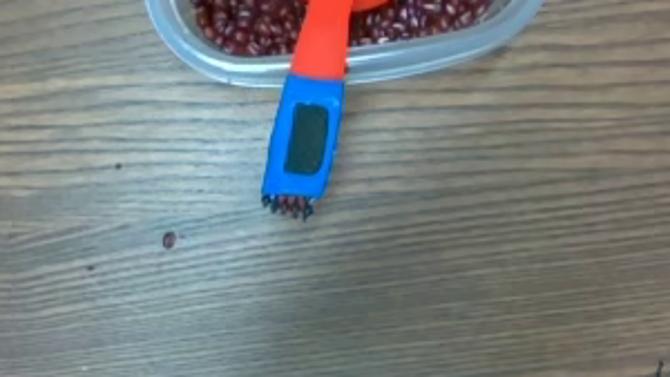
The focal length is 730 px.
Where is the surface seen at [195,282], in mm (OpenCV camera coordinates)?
(-68, 45, 351)

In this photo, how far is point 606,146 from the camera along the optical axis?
0.355 metres

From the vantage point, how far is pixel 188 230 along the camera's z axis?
0.350 meters

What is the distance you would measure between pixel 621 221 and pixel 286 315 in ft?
0.548

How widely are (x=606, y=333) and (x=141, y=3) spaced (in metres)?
0.275

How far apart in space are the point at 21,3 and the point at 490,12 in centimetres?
22.3

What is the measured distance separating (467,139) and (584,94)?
0.196 ft

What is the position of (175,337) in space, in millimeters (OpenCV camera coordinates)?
(-78, 72, 352)

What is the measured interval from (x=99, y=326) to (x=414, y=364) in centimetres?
15.4

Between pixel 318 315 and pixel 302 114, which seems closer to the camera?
pixel 302 114

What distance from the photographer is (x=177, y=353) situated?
1.158ft

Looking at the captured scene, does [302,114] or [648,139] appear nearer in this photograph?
[302,114]

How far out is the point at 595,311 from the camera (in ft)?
1.178

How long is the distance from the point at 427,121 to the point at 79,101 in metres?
0.169

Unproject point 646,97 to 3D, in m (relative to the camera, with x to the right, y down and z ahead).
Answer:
(0.149, -0.044, 0.355)

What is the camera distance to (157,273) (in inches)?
13.80

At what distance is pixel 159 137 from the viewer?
1.139ft

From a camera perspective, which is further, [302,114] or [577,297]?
[577,297]

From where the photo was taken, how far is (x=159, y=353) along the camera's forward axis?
35.3cm

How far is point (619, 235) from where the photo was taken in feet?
1.174

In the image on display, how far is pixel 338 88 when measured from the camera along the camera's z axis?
0.870 feet
